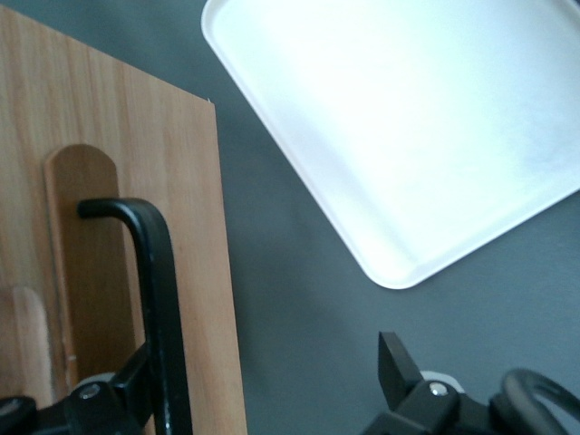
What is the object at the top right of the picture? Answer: A white tray
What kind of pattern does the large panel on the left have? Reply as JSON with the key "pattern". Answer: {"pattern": "wood grain"}
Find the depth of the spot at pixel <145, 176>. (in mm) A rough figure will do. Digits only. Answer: 174
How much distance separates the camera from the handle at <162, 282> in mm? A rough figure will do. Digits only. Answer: 117
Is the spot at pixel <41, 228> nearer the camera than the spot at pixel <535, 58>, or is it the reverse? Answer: spot at pixel <41, 228>
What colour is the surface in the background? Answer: Dark blue-grey
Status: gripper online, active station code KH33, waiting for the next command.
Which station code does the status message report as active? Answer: KH33
